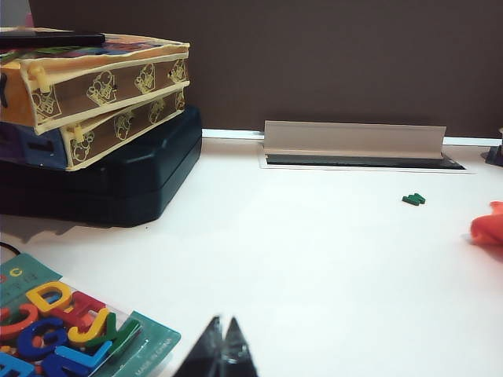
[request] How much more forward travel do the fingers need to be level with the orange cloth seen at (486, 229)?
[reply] ~0.294 metres
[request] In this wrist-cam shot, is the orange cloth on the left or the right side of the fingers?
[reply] Right
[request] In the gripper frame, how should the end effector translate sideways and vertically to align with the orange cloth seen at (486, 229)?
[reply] Right 0.282 metres, down 0.174 metres
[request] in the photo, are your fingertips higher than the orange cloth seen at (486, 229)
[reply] No
